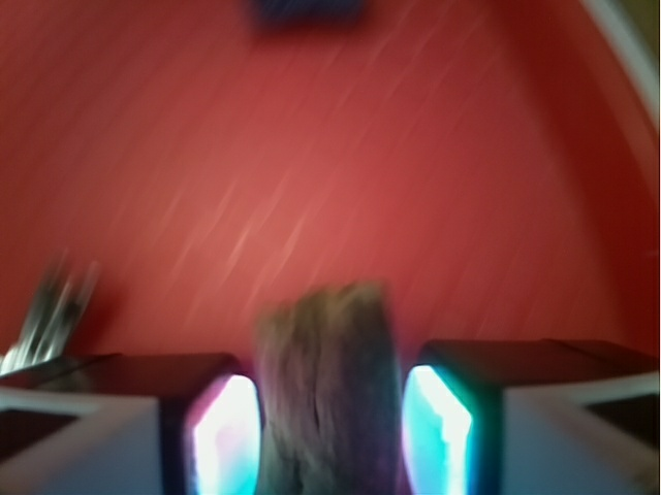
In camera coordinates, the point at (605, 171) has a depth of 7.0 centimetres.
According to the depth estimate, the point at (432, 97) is 7.5 centimetres from the camera.
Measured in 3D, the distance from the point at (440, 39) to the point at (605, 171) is 4.9 centimetres.
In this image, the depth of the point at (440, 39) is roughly 7.9 centimetres.
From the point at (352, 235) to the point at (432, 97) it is 3.7 centimetres.
